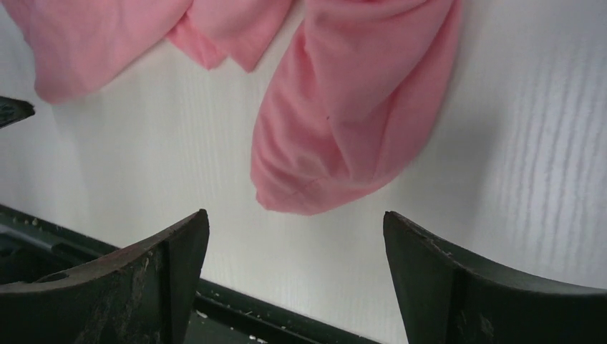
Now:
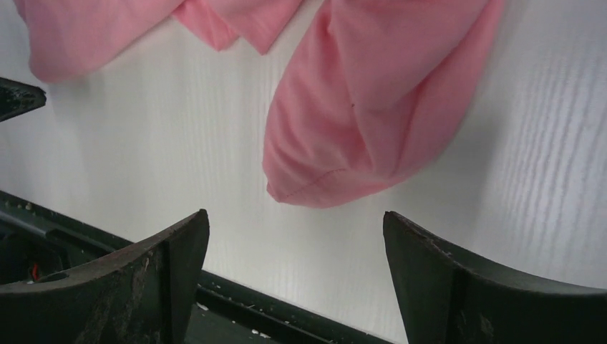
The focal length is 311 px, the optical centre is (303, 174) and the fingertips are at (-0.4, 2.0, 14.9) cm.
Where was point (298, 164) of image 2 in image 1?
[284, 174]
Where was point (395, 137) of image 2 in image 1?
[371, 146]
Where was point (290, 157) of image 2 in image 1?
[276, 168]
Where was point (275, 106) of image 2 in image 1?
[260, 120]
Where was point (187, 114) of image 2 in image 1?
[181, 129]
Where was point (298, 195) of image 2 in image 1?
[286, 203]
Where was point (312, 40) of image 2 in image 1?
[291, 59]
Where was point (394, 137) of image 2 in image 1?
[369, 146]
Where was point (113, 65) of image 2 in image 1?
[111, 85]
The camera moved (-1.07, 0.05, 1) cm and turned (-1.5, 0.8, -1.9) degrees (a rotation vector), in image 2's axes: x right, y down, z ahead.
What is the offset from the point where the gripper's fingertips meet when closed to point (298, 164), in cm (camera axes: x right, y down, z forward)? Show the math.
Match in image 1: (284, 174)
Lens distortion: small
With the camera's turn undone = (284, 174) rotated by (1.5, -0.8, 1.9) degrees = (280, 165)
Parallax in x = 280 - 298 = -18 px
Pixels from centre = 280 - 303 = -23 px
Depth = (focal length × move right - pixels from centre × move ahead) / parallax = (311 × (-1.07) - (-23) × 1) / (-18) = (-332.77 - (-23)) / (-18) = -309.77 / (-18) = 17.2 cm
Right of the camera = (x - centre x) × depth / focal length = (298 - 303) × 17.2 / 311 = -0.3 cm
Down from the camera = (y - centre y) × depth / focal length = (164 - 174) × 17.2 / 311 = -0.6 cm
From the fingertips = (right, down, depth) - fingertips = (-0.3, -0.6, 17.2) - (-0.4, 2.0, 14.9) = (0.1, -2.6, 2.3) cm
Is that point where the fingertips would close? no
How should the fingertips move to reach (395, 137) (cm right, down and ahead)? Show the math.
Match in image 1: (371, 146)
Lens distortion: small
With the camera's turn undone = (371, 146) rotated by (1.5, -0.8, 1.9) degrees = (368, 140)
Parallax in x = 368 - 395 = -27 px
Pixels from centre = 368 - 303 = 65 px
Depth = (focal length × move right - pixels from centre × move ahead) / parallax = (311 × (-1.07) - 65 × 1) / (-27) = (-332.77 - 65) / (-27) = -397.77 / (-27) = 14.7 cm
Right of the camera = (x - centre x) × depth / focal length = (395 - 303) × 14.7 / 311 = 4.3 cm
Down from the camera = (y - centre y) × depth / focal length = (137 - 174) × 14.7 / 311 = -1.7 cm
From the fingertips = (right, down, depth) - fingertips = (4.3, -1.7, 14.7) - (-0.4, 2.0, 14.9) = (4.7, -3.7, -0.2) cm
Is that point where the fingertips would close? no
